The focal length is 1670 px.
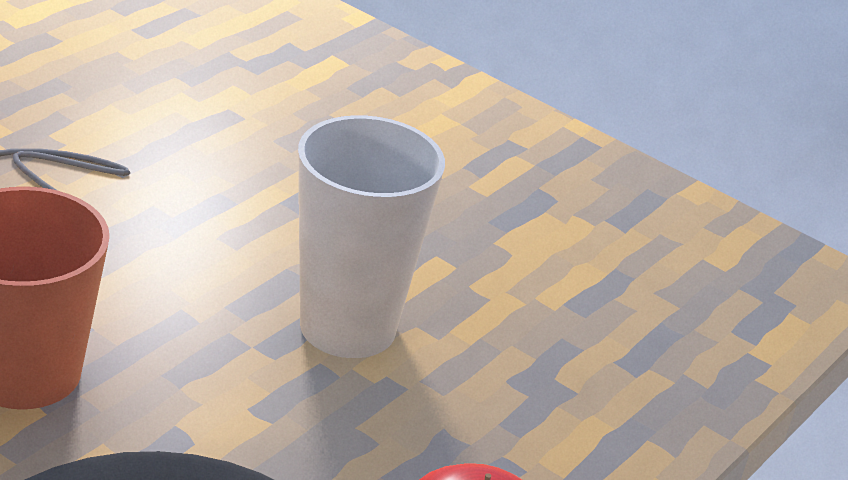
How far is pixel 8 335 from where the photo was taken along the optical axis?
758 mm

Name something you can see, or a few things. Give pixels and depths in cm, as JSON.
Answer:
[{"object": "cup", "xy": [361, 228], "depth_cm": 79.9}]

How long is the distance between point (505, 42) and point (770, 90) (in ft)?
1.39

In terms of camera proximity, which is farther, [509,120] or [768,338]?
[509,120]

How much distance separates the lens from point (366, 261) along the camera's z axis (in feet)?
2.67

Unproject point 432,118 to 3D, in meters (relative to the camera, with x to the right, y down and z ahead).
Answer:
(0.005, -0.077, 1.061)

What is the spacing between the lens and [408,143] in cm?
84.3

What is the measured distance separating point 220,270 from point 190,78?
0.20 metres

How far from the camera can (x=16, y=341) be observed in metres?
0.76

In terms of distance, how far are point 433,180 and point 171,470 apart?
18.6 cm

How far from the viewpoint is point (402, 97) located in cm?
107.8

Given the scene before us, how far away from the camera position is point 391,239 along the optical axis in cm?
80.7

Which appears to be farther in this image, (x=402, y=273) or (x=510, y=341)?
(x=510, y=341)

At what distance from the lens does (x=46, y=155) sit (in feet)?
3.16

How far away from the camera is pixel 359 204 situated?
79.0 centimetres

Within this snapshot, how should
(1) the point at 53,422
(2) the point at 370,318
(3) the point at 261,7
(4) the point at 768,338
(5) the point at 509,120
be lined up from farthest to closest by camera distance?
(3) the point at 261,7 → (5) the point at 509,120 → (4) the point at 768,338 → (2) the point at 370,318 → (1) the point at 53,422

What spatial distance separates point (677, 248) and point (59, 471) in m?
0.41

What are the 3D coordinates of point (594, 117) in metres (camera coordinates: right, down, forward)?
(0.254, -0.182, 2.478)
